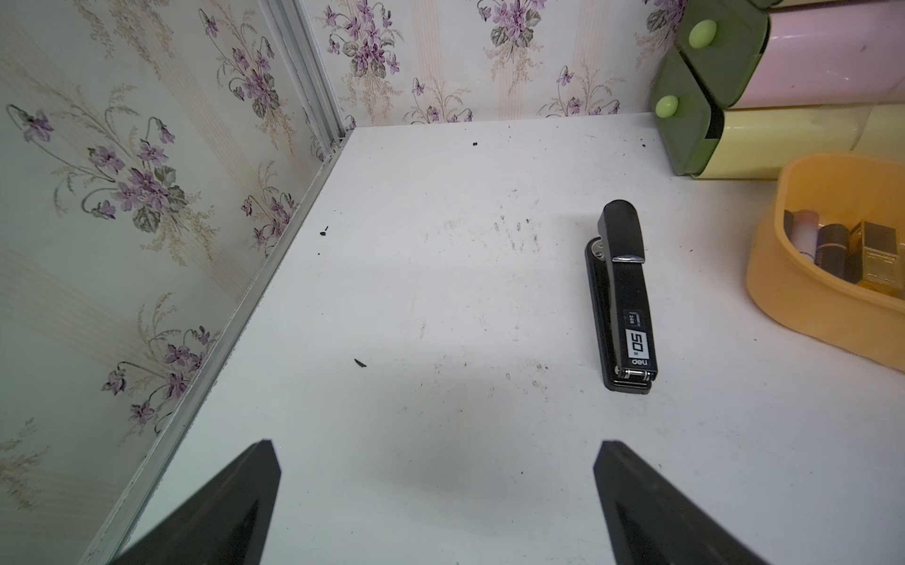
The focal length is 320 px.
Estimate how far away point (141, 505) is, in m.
0.246
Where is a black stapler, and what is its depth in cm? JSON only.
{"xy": [614, 252], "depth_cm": 25.7}
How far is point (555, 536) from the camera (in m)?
0.199
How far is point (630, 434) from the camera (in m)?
0.226
